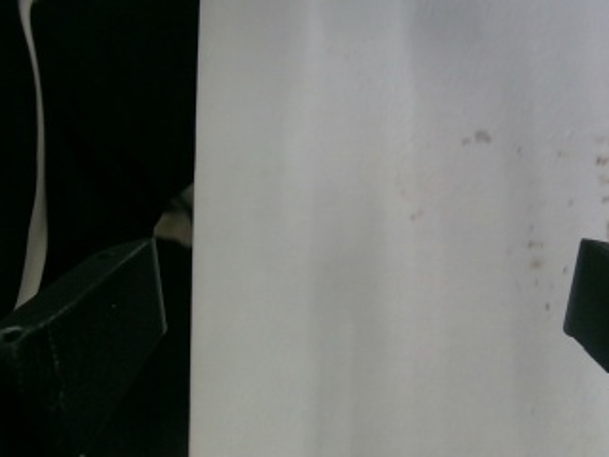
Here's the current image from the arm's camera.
pixel (436, 311) distance from lens:
213 millimeters
pixel (322, 128) distance from lens:
236 millimeters
pixel (208, 433) distance from lens:
213 millimeters
pixel (404, 317) distance from lens:
214 millimeters
pixel (335, 113) distance from lens:
237 millimeters
pixel (314, 223) distance from lens:
227 millimeters
